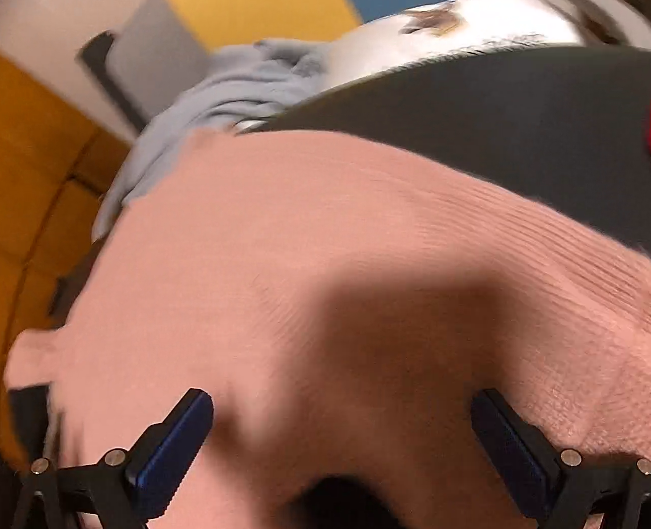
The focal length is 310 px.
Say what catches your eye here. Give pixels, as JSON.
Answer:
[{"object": "crumpled pale grey-blue garment", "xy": [220, 105]}]

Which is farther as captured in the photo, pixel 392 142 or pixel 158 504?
pixel 392 142

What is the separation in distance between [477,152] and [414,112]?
7.5 cm

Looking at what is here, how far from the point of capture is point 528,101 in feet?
0.54

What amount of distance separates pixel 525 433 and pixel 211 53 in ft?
3.28

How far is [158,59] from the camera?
729 millimetres

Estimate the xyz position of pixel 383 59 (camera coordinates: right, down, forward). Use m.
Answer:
(0.096, -0.369, 0.460)

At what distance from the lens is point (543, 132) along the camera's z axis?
14.6 centimetres

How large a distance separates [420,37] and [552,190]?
0.46 meters

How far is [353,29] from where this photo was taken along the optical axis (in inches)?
23.56

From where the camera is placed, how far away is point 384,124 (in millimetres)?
229

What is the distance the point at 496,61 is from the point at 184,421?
326mm

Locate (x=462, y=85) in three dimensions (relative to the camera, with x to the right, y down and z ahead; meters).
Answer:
(0.108, -0.149, 0.205)

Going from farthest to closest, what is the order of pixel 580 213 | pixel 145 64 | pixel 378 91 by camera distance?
pixel 145 64 → pixel 378 91 → pixel 580 213

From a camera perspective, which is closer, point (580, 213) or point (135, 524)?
point (135, 524)

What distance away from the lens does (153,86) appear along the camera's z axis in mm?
822

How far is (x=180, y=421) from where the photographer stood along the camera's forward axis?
83 millimetres

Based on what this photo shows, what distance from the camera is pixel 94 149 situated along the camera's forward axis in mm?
1153
